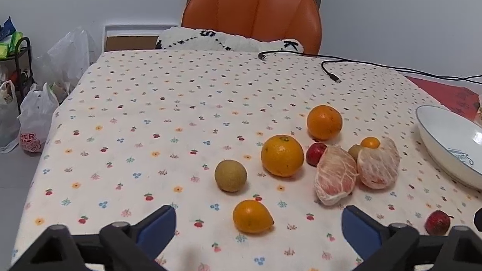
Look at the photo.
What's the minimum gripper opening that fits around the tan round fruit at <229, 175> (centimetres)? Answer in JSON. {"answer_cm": 2.7}
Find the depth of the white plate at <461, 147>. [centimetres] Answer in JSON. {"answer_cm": 39.3}
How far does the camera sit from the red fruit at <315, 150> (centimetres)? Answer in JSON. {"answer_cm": 28.5}
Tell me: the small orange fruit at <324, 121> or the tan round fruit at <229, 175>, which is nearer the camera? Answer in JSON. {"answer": "tan round fruit"}
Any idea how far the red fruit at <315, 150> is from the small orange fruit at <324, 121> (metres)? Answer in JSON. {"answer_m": 0.048}
